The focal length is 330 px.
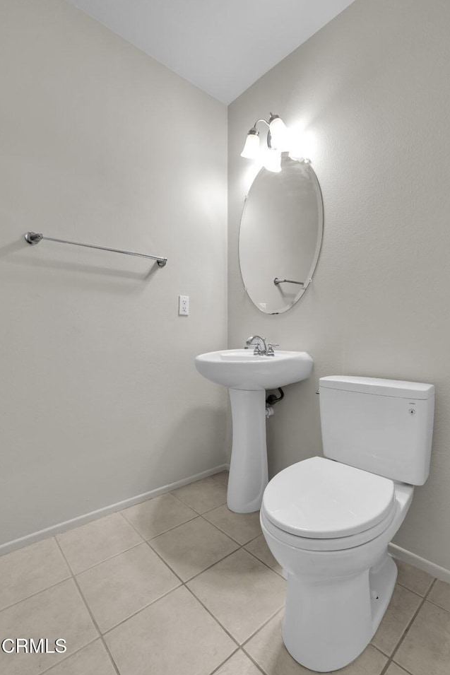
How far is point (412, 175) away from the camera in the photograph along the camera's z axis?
3.94ft

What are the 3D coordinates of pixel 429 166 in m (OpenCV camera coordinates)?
(0.72, -0.60, 1.16)

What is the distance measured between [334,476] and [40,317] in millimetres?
1250

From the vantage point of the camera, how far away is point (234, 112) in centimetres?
197

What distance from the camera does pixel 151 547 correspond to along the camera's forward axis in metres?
1.32

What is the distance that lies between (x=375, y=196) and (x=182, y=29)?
1195 millimetres

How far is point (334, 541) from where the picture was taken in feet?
2.51

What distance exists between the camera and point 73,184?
55.6 inches

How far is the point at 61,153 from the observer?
1.38 meters

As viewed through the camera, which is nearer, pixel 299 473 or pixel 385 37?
pixel 299 473

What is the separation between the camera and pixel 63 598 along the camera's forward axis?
1071mm

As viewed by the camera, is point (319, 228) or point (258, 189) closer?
point (319, 228)

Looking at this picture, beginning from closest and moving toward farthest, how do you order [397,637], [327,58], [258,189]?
[397,637], [327,58], [258,189]

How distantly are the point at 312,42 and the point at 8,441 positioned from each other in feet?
7.19

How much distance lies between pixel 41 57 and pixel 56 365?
1254 millimetres

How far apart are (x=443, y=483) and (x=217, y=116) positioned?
7.07ft

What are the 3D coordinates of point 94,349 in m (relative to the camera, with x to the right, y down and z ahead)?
(-0.59, 0.05, 1.49)

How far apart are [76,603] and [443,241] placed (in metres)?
1.70

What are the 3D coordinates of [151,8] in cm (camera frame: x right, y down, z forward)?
(-32, -143, 143)

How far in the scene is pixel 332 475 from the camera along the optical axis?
40.5 inches

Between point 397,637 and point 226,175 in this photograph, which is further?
point 226,175

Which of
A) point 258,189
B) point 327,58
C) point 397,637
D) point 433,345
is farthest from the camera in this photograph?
point 258,189

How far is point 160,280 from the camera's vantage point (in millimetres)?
1704
